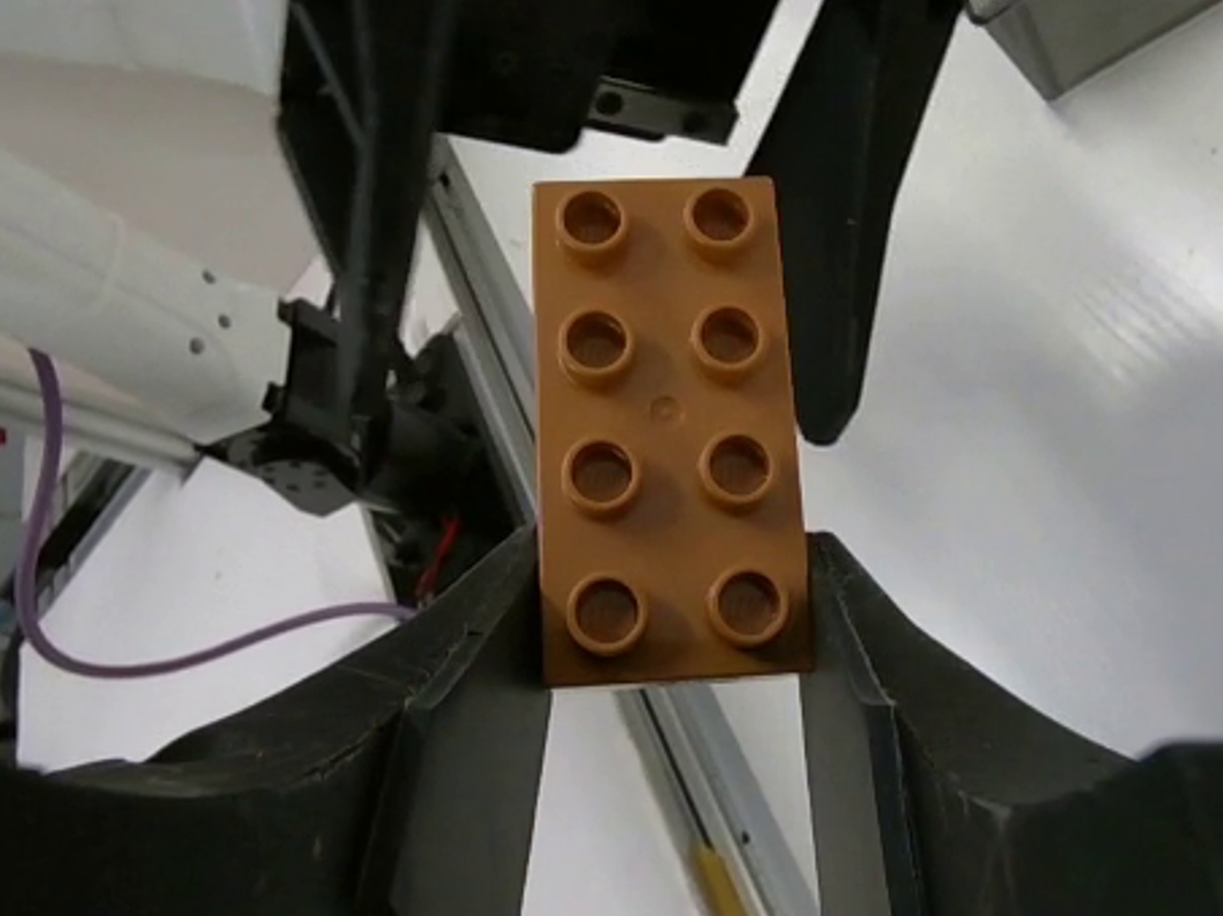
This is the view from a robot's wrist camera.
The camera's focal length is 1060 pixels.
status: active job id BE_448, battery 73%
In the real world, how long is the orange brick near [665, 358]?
6.2 cm
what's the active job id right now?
the active job id is BE_448.
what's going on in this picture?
an orange-brown toy brick with round studs is held between dark gripper fingers, with another black gripper close by and a white work surface, metal rails and a purple cable behind it.
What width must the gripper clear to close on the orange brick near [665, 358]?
3.1 cm
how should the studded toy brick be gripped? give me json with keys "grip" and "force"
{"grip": "pinch it by two opposite flat sides", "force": "gentle but firm"}
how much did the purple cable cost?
can't tell from a photo
